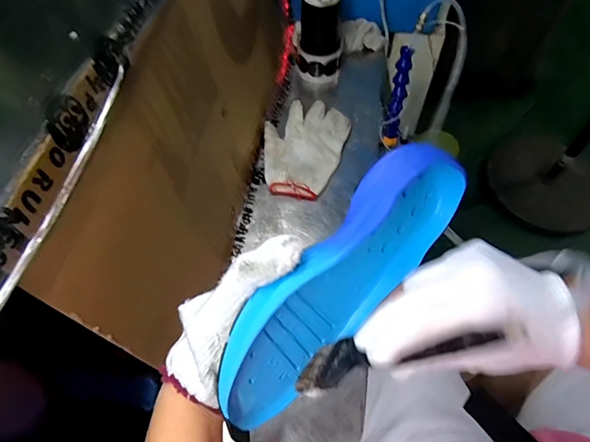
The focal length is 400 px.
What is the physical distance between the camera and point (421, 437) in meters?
0.397

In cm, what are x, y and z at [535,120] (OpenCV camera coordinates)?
(109.5, -45.7, 182.9)

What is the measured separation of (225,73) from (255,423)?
1.323 ft

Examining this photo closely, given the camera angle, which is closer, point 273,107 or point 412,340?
point 412,340

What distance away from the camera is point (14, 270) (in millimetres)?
219

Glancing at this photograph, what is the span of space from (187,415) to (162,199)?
19.6cm

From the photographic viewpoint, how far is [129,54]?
0.302m

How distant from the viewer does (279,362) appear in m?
0.281

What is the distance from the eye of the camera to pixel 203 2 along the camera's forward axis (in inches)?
16.79

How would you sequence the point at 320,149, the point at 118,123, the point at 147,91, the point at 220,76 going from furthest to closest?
the point at 320,149 → the point at 220,76 → the point at 147,91 → the point at 118,123

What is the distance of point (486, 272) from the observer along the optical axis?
0.796 feet

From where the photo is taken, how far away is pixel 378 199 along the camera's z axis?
0.298m

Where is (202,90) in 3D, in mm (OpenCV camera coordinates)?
(-103, -144, 446)

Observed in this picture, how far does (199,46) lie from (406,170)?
268 millimetres

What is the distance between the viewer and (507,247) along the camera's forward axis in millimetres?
1468

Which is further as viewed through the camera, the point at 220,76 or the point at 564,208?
the point at 564,208

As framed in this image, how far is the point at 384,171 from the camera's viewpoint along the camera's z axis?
0.299 m

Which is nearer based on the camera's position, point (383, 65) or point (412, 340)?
point (412, 340)

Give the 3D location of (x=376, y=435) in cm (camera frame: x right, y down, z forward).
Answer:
(8.4, 22.1, 41.4)

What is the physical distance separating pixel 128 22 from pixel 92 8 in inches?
1.35

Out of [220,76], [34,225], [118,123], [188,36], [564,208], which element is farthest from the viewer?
[564,208]

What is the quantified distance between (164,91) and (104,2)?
0.302ft

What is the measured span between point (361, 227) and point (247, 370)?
0.127m
